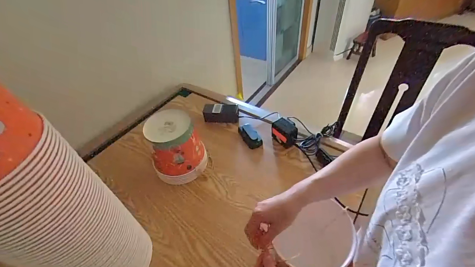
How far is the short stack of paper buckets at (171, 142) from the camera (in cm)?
68.9
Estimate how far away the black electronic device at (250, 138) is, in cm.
82.0
